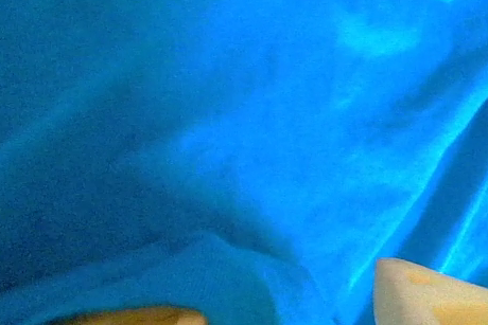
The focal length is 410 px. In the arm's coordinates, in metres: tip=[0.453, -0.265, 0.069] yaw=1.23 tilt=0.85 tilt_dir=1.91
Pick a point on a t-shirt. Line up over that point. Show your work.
T-shirt: at (305, 67)
Going straight down, the gripper lands at: (217, 250)
Gap right in the picture ≈ 0.037 m
Gap up in the picture ≈ 0.060 m
Picture right, in the arm's axes = (cos(yaw), sin(yaw)) = (cos(1.23), sin(1.23)) = (0.334, 0.942)
Picture up, in the arm's axes = (-sin(yaw), cos(yaw)) = (-0.942, 0.334)
Move = gap right · picture right + gap up · picture up = 0.037 · (0.334, 0.942) + 0.060 · (-0.942, 0.334) = (-0.044, 0.055) m
New position = tip + move = (0.453, -0.265) + (-0.044, 0.055) = (0.409, -0.210) m
Length of the move = √((-0.044)² + 0.055²) = 0.070 m
Lined up to begin with (within 0.02 m)? 0.070 ≥ 0.02, so no
